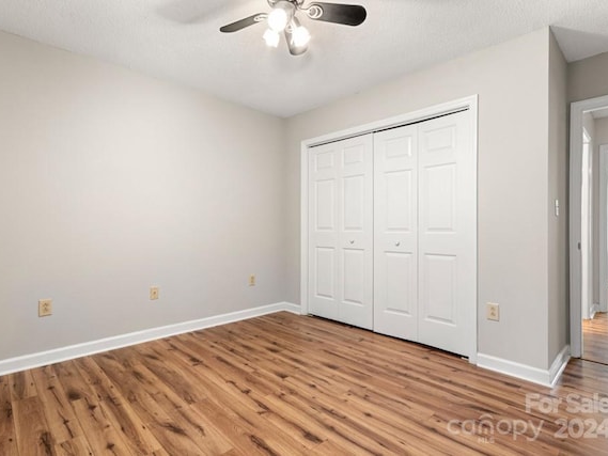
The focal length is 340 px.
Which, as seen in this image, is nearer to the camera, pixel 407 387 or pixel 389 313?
pixel 407 387

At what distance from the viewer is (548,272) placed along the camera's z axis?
2.32m

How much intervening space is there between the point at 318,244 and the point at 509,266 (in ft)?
6.37

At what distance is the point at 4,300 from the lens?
231 centimetres

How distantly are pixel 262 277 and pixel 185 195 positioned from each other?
4.39 ft

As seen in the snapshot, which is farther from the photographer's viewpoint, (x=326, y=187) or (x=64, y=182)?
(x=326, y=187)

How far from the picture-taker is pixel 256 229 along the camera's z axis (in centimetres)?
396

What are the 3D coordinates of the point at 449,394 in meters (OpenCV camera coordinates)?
(0.90, 1.03, 2.11)

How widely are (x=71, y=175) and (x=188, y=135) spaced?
3.69 feet

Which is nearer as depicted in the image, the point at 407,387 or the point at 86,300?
the point at 407,387

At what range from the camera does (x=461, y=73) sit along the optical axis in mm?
2704

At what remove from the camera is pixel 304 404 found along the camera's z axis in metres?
1.97

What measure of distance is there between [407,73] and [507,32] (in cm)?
79

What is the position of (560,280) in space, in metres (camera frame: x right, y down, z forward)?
(1.94, 0.40, 2.61)

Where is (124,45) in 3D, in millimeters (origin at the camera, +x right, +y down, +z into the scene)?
(-1363, -1386, 2507)

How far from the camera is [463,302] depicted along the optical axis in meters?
2.68

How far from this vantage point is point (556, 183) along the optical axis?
2.51 meters

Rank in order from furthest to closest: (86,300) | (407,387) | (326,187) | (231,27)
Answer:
(326,187), (86,300), (407,387), (231,27)

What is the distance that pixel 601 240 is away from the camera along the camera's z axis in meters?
4.05

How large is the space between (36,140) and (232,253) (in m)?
1.97

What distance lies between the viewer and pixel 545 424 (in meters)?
1.81

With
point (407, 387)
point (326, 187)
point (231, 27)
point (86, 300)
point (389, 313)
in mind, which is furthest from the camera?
point (326, 187)

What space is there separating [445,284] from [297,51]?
212 centimetres
